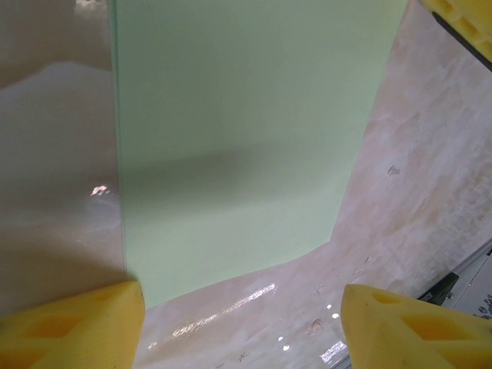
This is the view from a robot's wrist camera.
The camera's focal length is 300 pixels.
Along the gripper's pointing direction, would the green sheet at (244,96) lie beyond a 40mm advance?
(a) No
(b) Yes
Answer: a
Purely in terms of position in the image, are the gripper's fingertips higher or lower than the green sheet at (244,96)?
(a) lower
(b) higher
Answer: a
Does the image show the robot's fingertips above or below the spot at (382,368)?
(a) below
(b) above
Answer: b
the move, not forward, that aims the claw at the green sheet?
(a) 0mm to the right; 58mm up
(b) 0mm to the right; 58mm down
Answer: a
